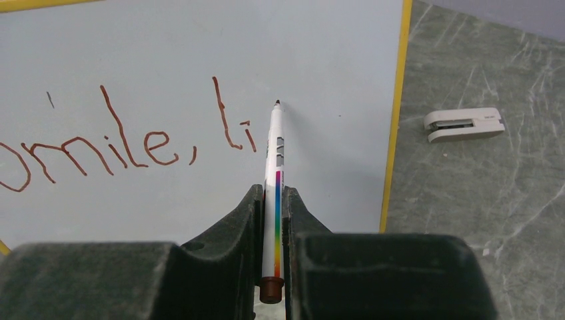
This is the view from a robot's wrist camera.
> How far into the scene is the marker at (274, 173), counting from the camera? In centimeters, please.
~15 cm
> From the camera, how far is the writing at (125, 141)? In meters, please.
~0.21 m
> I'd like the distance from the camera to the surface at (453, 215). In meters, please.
~0.38 m
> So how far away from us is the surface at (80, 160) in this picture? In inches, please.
~8 in
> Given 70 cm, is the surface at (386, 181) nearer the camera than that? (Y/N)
Y
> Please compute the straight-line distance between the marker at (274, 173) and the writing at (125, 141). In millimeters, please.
~131 mm
